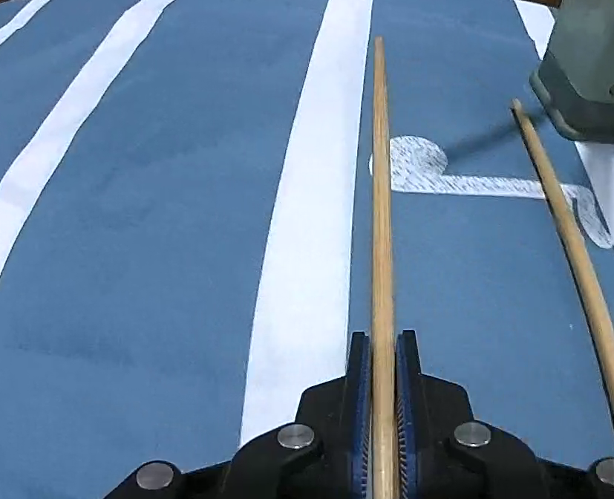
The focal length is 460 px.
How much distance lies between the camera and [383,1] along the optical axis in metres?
0.260

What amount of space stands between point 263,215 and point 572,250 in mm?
111

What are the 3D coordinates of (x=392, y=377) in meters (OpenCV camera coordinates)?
(0.022, 0.035, 0.119)

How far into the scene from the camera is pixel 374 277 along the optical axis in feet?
0.460

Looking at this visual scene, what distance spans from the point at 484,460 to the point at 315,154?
0.442ft

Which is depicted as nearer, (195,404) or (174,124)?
(195,404)

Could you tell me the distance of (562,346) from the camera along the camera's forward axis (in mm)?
128

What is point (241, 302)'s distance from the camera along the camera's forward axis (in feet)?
0.463

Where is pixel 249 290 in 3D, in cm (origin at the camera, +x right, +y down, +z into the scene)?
(-1.8, 1.3, 14.4)

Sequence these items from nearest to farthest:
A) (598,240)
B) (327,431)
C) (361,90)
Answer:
(327,431), (598,240), (361,90)

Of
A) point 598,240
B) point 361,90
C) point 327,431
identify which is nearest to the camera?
point 327,431

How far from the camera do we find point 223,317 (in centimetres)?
13.8

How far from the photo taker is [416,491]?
0.068 meters

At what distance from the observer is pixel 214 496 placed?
72 mm

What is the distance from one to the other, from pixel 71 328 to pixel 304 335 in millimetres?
77

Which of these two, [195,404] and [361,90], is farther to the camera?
[361,90]

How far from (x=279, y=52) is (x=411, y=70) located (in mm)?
69

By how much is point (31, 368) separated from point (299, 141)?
13.3cm

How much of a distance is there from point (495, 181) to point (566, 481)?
12.8cm

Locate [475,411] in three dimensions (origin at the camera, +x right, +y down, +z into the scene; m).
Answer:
(0.046, 0.047, 0.118)

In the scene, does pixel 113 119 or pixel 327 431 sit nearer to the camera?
pixel 327 431

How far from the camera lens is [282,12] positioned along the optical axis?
250 mm

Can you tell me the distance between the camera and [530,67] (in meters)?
0.220
